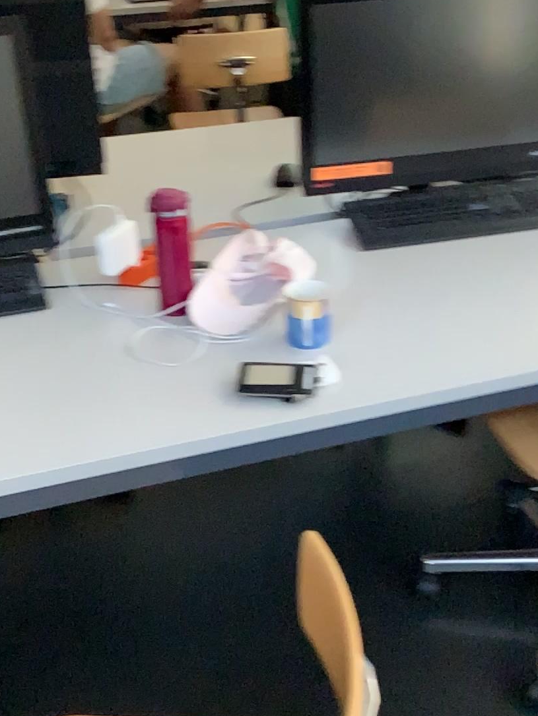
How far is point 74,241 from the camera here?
2.01 metres

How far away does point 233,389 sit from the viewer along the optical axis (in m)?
1.59

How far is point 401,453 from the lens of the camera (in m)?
2.64

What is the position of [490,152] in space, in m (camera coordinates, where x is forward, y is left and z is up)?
(2.18, -0.46, 0.43)

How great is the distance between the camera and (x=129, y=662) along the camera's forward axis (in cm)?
208

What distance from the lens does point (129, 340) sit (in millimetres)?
1730

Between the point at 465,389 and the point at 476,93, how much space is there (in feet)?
2.35

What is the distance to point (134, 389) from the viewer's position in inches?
62.7

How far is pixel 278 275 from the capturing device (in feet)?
6.01

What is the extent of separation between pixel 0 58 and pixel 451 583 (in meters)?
1.40

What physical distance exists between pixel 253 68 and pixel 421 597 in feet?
6.63

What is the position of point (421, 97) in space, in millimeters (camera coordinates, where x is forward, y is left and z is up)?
(2003, -294, 502)

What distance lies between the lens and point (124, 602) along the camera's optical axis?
224cm

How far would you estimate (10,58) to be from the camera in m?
1.80

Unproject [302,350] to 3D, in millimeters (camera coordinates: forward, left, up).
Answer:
(1623, -52, 12)

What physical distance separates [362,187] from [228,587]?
897 mm
